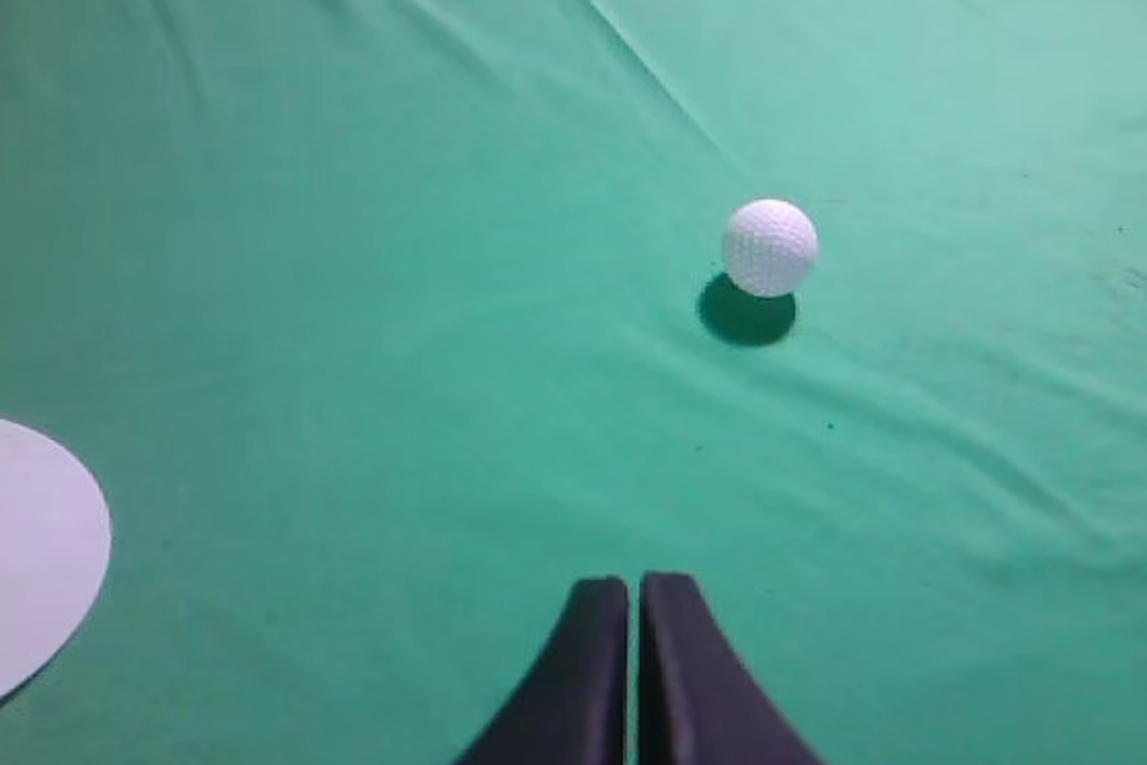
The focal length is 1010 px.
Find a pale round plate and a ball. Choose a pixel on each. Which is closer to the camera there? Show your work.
Pale round plate: at (35, 508), depth ≈ 32.9 cm
Ball: at (771, 241), depth ≈ 40.5 cm
Comparison: 32.9 < 40.5
Closer: pale round plate
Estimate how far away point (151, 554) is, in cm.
32.6
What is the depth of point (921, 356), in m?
0.418
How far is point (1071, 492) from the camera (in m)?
0.377
